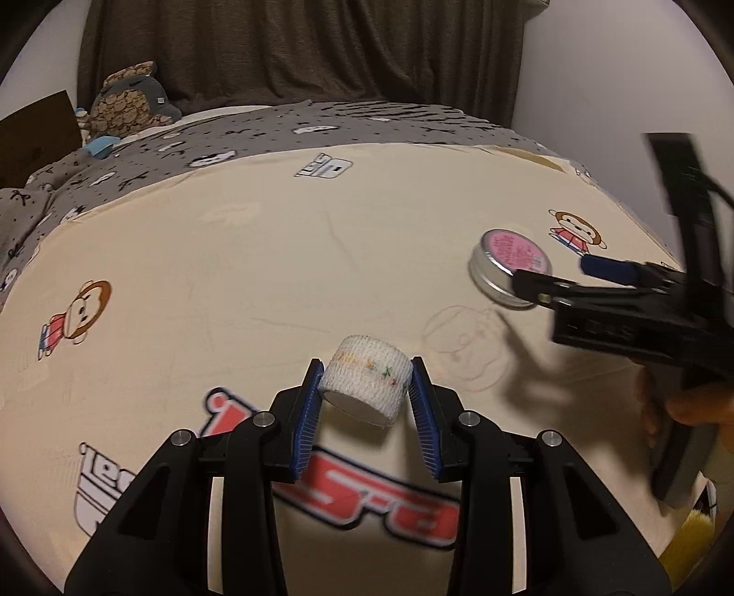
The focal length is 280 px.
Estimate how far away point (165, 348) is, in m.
0.152
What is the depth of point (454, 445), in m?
0.067
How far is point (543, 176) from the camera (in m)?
0.419
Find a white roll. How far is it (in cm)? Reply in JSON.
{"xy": [365, 379], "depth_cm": 9.6}
